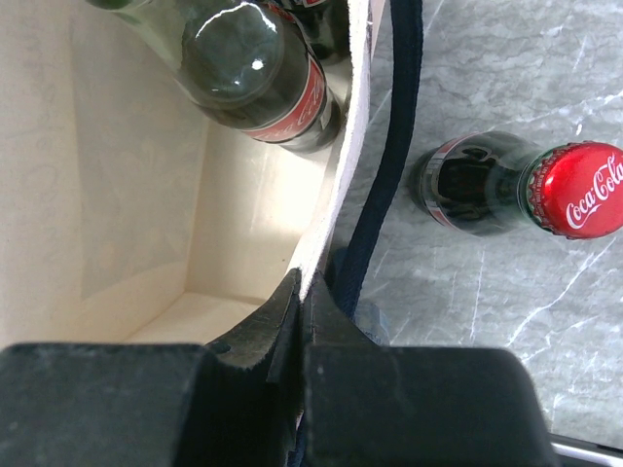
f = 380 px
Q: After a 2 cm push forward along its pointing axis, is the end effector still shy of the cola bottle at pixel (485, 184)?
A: yep
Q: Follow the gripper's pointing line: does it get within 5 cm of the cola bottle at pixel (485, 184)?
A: nope
